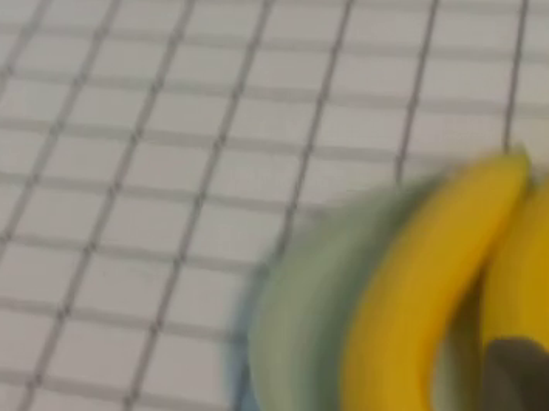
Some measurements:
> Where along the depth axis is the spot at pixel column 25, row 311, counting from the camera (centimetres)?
About 46.0 cm
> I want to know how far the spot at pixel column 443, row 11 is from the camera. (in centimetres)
About 56.2 cm
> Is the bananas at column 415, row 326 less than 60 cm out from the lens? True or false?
True
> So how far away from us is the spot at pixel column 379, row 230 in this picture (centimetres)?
About 46.1 cm
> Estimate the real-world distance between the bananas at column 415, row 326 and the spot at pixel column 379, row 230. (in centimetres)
About 7.8 cm
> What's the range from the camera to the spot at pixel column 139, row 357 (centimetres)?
About 43.7 cm
